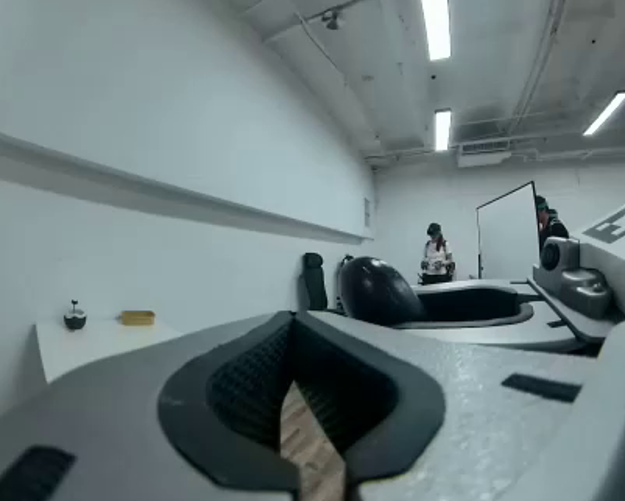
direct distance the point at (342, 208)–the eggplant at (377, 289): 3.22 m.
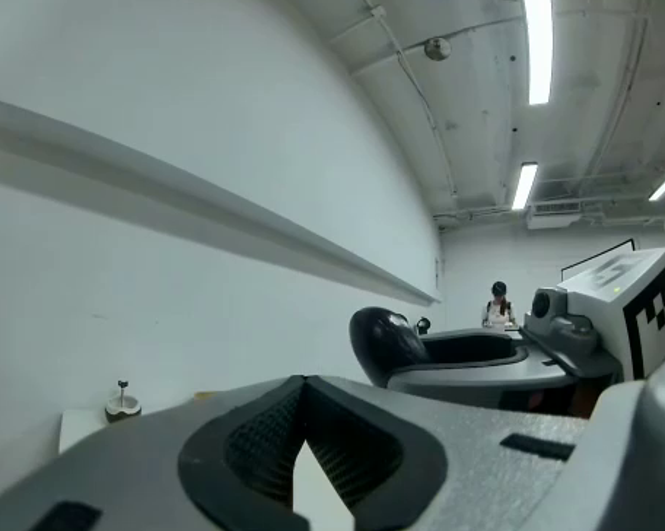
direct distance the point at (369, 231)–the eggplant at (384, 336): 1.44 m.
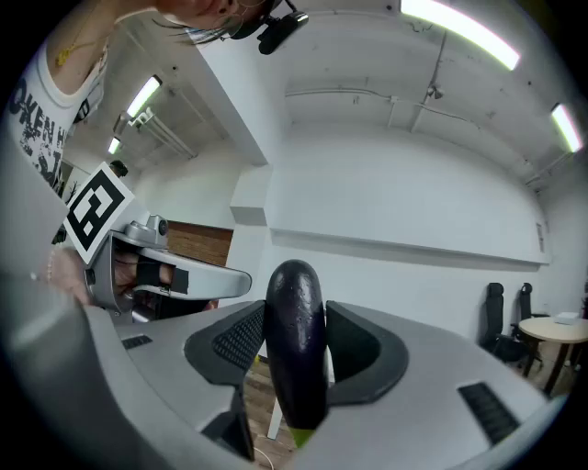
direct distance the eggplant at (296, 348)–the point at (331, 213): 1.29 m.
